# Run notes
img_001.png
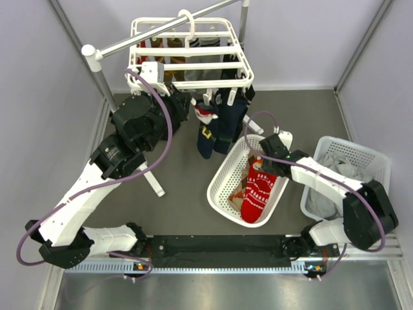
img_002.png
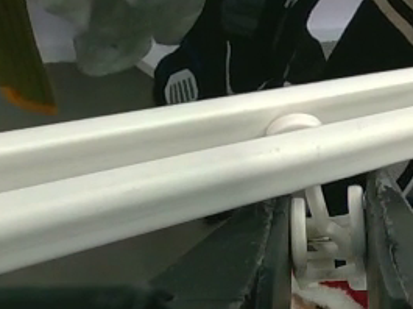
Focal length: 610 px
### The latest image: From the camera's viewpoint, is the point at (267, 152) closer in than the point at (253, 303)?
Nope

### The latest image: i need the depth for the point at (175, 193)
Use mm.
104

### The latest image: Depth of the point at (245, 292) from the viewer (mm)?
79

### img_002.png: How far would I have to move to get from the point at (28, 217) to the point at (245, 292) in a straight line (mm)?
34

